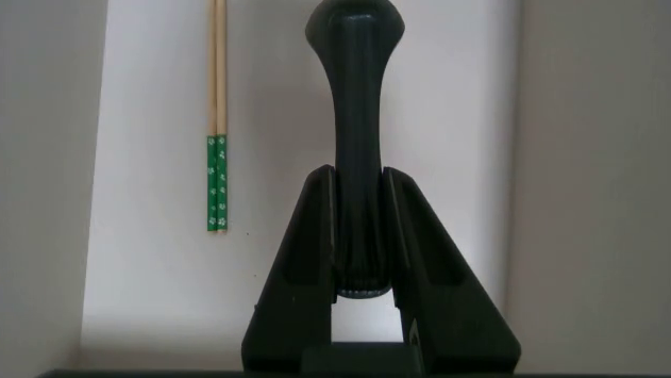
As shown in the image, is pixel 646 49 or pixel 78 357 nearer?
pixel 646 49

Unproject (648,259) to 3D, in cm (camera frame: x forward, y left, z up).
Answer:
(15.6, -14.0, -3.1)

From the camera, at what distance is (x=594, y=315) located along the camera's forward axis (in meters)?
0.182

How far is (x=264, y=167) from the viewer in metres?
0.272

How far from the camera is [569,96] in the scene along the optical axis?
21.1 centimetres

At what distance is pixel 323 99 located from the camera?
0.902 feet

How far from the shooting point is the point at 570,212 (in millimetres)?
204

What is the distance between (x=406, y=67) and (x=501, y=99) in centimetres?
8.1

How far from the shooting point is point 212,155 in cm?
26.7

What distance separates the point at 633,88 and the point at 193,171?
27.6 centimetres

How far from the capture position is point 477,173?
0.283 metres

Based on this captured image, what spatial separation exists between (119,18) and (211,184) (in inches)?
5.59

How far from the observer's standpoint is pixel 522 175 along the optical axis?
0.834 ft

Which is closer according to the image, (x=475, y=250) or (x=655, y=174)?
(x=655, y=174)

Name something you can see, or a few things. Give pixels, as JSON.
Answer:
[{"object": "utensil", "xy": [354, 61]}]

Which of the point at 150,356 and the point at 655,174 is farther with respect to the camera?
the point at 150,356

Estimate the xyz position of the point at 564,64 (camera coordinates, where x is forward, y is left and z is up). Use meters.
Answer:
(0.217, -0.143, 0.078)

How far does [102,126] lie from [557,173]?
32.0 centimetres
